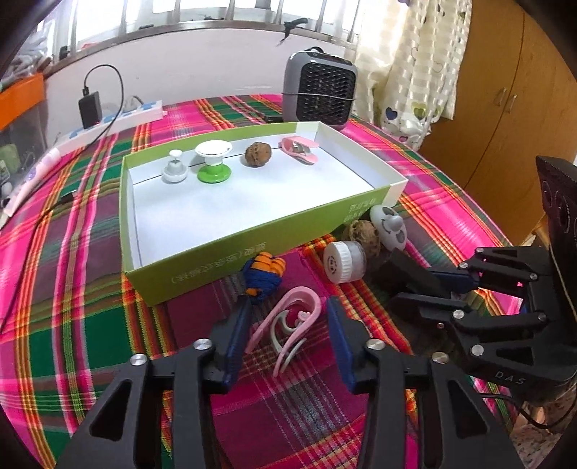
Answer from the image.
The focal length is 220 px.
Depth estimate for the white jar, please. -> 12.8 centimetres
Depth estimate for the grey fan heater, please. -> 26.8 centimetres
Tell me how far into the scene the green box sits, measured from the camera. -> 12.5 centimetres
Width of the blue-orange knot toy please. -> 3.0 centimetres
Of the green-white stand and the pink clip, which has the smaller depth? -> the green-white stand
